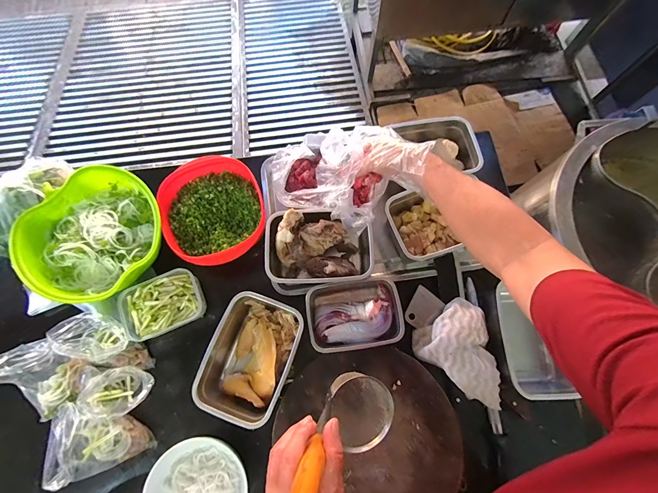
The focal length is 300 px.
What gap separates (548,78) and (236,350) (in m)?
1.92

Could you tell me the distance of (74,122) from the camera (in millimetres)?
1532

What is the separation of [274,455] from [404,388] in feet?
1.07

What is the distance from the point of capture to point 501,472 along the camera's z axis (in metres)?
0.55

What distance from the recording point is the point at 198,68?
5.585ft

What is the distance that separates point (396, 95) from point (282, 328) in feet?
4.54

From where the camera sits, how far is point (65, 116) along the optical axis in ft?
5.03

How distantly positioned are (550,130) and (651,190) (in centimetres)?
92.4

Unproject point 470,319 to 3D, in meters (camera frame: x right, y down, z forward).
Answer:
(0.268, 0.139, 0.575)

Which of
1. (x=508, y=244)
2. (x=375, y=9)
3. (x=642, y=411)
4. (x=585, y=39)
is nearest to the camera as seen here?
(x=642, y=411)

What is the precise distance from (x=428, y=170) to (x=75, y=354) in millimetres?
662

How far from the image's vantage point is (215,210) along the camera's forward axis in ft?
2.17

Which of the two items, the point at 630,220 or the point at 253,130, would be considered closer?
the point at 630,220

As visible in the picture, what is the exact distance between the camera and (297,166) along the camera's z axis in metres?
0.64

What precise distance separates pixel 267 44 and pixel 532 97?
145.1 cm

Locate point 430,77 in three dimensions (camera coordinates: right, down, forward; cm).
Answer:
(52.5, -87.9, 157.8)

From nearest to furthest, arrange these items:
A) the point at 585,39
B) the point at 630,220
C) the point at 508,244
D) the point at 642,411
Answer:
1. the point at 642,411
2. the point at 508,244
3. the point at 630,220
4. the point at 585,39

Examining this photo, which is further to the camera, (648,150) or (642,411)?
(648,150)

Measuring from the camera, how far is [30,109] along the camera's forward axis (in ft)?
4.99

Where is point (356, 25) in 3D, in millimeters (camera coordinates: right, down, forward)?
(145, -1160, 1597)

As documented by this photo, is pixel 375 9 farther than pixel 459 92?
No

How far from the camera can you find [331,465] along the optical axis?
0.32 metres

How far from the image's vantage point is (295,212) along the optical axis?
23.03 inches
